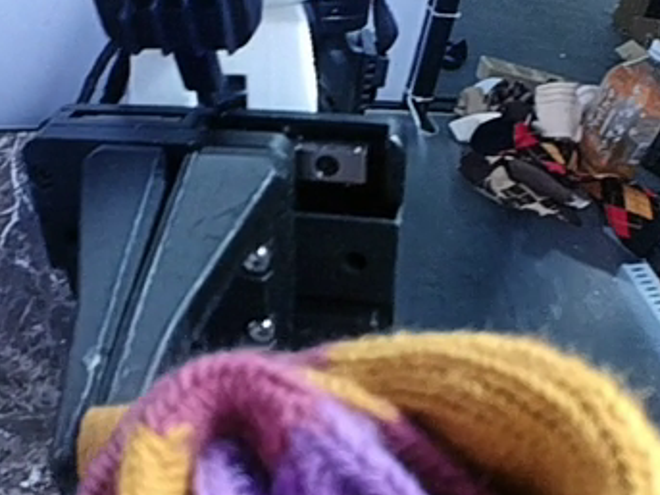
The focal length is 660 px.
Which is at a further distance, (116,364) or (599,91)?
(599,91)

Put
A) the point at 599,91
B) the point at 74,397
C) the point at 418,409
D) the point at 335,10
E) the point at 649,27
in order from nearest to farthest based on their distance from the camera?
the point at 418,409
the point at 74,397
the point at 335,10
the point at 599,91
the point at 649,27

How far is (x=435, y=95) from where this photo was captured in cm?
93.4

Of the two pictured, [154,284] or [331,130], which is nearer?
[154,284]

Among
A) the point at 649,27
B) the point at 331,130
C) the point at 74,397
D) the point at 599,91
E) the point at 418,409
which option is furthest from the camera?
the point at 649,27

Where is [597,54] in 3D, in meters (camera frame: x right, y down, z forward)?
(1.358, -0.961, 3.064)

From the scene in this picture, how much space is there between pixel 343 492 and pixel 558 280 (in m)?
0.682

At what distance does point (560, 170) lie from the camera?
2.560 feet

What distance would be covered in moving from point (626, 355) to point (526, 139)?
0.309 meters

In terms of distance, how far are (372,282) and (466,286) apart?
50.5 centimetres

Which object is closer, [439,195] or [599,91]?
[439,195]

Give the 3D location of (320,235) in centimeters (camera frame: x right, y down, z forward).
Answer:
(-0.2, -0.3, 17.2)

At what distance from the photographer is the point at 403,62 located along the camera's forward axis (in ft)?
2.856

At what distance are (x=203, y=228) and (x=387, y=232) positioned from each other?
57mm

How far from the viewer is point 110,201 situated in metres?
0.138

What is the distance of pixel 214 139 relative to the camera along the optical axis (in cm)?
15.2

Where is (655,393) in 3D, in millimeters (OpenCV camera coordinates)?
(322, 148, 593)

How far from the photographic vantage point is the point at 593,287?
0.698 m

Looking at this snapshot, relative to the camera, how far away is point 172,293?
12.0 centimetres

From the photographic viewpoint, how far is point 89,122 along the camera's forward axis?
6.48 inches

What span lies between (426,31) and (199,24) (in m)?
0.759

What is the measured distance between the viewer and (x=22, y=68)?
762 millimetres

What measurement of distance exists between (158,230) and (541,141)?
75.1cm
